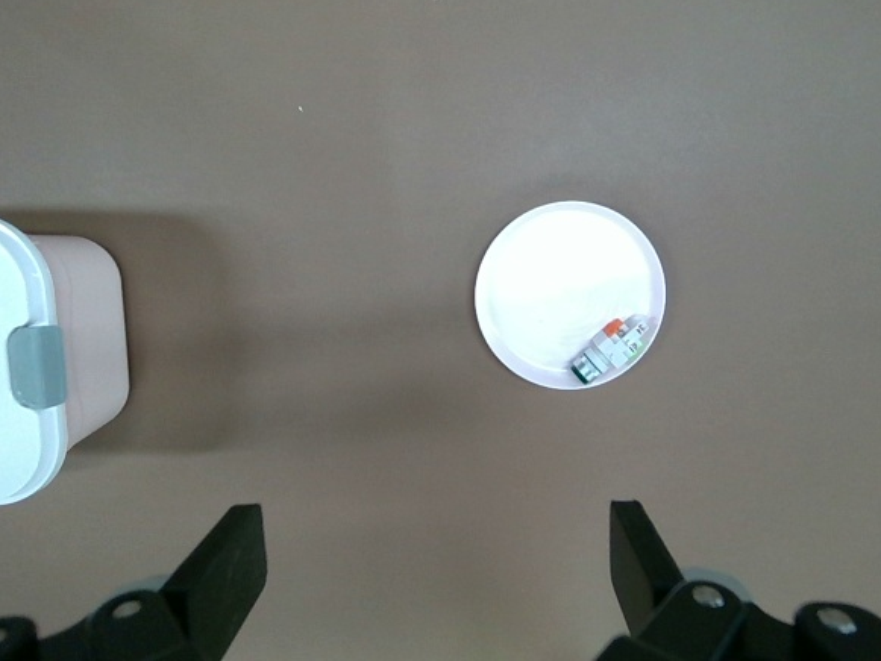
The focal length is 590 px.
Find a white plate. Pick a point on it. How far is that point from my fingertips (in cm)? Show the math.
Where the fingertips would meet: at (437, 513), depth ~ 16.4 cm
White plate: at (569, 267), depth ~ 57.9 cm
Ahead = object depth - fingertip depth = 57.9 - 16.4 = 41.5 cm
Right of the fingertips ~ 10.2 cm
Down from the fingertips ~ -9.1 cm
Distance = sqrt(ahead**2 + right**2 + down**2) = sqrt(41.5**2 + 10.2**2 + (-9.1)**2) = 43.7 cm
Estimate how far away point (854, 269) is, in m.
0.57
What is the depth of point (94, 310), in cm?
53.6
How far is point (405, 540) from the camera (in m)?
0.63
